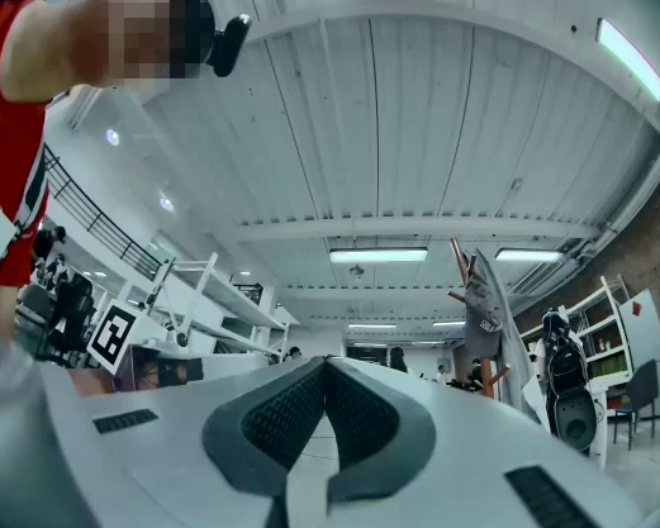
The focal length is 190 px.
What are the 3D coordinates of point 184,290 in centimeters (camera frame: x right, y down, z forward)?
(-355.3, 68.0, 400.6)

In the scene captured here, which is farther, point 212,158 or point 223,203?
point 223,203

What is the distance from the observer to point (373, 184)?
1816 mm

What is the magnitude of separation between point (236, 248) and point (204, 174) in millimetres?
1176

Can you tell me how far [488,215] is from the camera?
191.4cm

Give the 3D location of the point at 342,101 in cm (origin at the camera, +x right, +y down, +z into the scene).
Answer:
(10.0, -124.9, 119.7)

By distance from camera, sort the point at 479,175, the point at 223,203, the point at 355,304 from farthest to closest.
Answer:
the point at 355,304, the point at 223,203, the point at 479,175

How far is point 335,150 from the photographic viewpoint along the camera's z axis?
5.091 ft

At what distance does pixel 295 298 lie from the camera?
165.58 inches

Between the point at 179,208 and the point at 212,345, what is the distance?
3.569 m

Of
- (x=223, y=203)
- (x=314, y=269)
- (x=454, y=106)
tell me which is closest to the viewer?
(x=454, y=106)

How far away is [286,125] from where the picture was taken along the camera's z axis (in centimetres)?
139.2

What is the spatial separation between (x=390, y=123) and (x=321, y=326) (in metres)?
5.163

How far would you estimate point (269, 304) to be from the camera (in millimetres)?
3463

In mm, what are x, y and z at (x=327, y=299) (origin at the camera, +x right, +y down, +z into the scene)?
(-56, 789, 4210)

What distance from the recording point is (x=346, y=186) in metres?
1.883

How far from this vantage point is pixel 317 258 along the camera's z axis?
10.141ft

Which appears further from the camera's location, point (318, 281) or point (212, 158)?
point (318, 281)

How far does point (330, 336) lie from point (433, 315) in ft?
10.188

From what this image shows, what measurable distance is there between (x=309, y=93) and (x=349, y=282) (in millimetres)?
3080

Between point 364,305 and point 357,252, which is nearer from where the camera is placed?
point 357,252

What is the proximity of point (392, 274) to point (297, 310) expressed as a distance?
278.5cm

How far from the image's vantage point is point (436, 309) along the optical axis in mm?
4447
